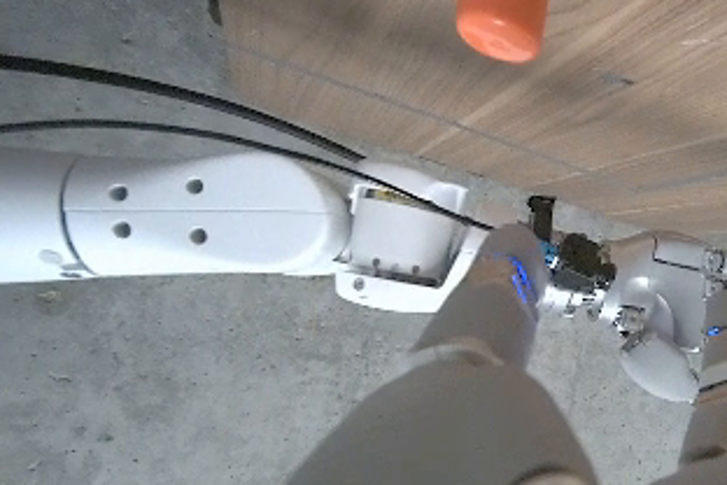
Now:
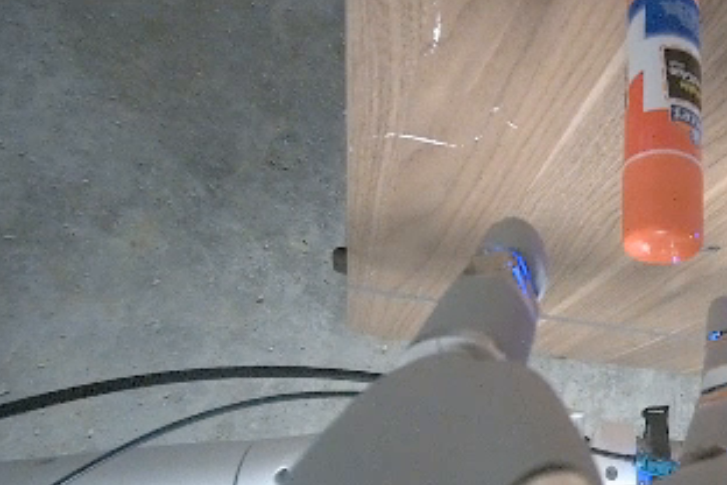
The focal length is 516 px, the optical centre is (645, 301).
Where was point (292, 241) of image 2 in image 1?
out of view
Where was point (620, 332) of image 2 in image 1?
[539, 158]
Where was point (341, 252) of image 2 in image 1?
out of view
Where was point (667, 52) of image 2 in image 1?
out of view
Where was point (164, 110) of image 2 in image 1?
out of view
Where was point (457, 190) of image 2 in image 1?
out of view
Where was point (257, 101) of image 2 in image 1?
out of view
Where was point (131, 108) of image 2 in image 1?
out of view
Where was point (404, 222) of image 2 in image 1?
out of view
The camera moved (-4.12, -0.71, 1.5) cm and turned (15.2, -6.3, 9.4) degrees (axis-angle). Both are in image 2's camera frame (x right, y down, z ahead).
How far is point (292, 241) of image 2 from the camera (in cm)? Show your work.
In image 1: out of view, so can't triangulate
Depth ≈ 72.7 cm
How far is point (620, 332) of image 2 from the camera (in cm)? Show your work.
In image 1: (539, 158)
Lens distortion: small, but non-square pixels can throw off triangulation
Depth ≈ 70.8 cm
